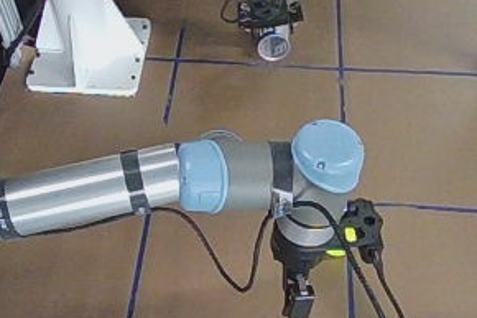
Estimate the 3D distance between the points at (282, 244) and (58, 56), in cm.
94.6
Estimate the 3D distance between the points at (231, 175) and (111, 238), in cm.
61.9
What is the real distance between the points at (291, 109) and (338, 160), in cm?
79.8
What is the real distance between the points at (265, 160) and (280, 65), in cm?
89.8
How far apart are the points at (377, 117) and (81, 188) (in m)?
0.839
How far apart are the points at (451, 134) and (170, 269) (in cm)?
69.3
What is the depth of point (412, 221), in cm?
121.0
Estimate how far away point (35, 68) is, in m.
1.446
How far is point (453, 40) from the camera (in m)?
1.522
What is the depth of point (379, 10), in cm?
158.9
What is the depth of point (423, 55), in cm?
149.8
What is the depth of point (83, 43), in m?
1.364
